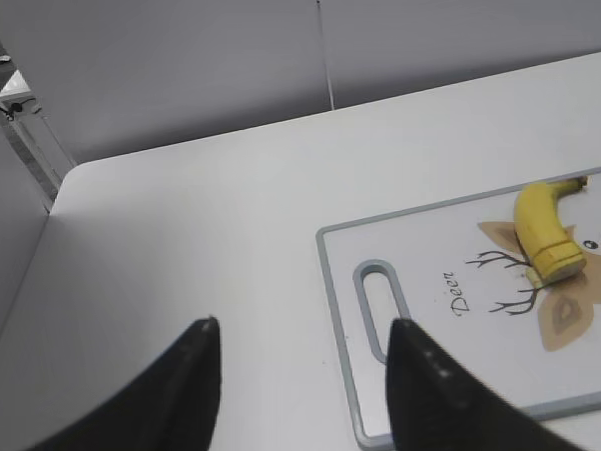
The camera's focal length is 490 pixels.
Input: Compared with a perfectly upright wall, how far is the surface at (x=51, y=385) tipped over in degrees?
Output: 90°
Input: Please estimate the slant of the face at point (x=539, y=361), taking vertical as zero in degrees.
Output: 89°
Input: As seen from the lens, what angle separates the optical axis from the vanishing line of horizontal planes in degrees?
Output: 45°
